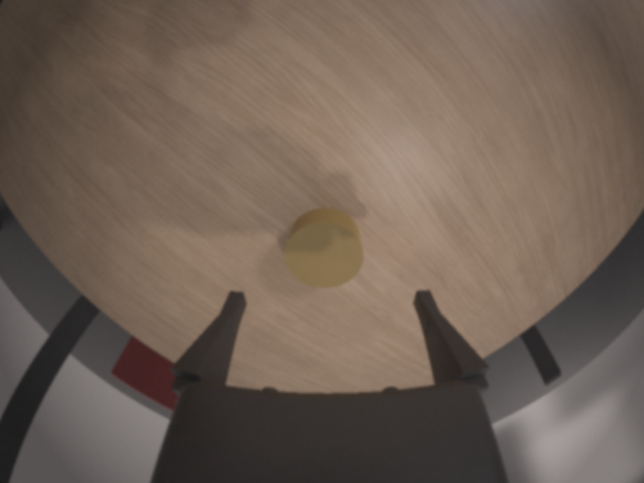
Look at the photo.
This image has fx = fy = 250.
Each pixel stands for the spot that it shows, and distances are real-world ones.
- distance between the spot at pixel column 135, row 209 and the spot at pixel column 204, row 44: 15.8 centimeters
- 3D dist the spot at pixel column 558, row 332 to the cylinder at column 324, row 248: 232.3 centimeters
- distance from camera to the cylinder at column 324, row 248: 17.4 centimeters
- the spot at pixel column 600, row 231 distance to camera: 17.6 centimeters
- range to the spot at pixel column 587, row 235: 18.1 centimeters
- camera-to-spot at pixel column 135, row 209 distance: 19.0 centimeters
